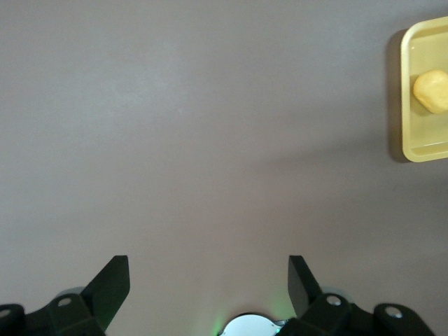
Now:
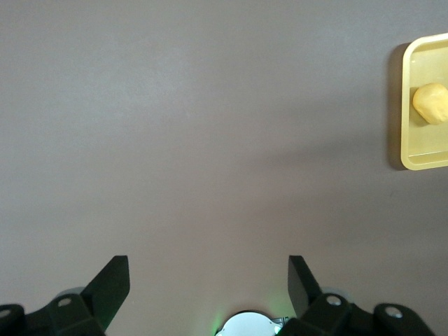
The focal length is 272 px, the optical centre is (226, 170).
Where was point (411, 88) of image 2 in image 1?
[411, 76]
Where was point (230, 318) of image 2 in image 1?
[231, 321]
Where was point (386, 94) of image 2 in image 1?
[384, 84]
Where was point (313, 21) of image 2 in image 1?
[307, 10]
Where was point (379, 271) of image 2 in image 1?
[384, 269]
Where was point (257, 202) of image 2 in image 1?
[254, 200]
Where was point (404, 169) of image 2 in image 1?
[407, 161]
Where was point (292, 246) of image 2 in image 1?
[292, 246]
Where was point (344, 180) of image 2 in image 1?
[344, 174]
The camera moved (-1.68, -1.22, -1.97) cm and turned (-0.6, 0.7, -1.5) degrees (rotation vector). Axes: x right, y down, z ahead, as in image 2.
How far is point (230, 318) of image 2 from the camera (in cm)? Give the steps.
Same point in image 1: (231, 321)
Lens distortion: small
Without the rotation = (231, 321) rotated by (0.6, -0.7, 1.5) degrees = (224, 317)
Parallax in x = 224 − 230 = -6 px, too small to triangulate
Estimated depth ≈ 70.2 cm
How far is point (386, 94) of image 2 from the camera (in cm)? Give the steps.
Same point in image 1: (384, 84)
Lens distortion: small
Without the rotation = (384, 84) rotated by (0.6, -0.7, 1.5) degrees = (382, 86)
Parallax in y = 86 − 94 = -8 px, too small to triangulate
Estimated depth ≈ 55.3 cm
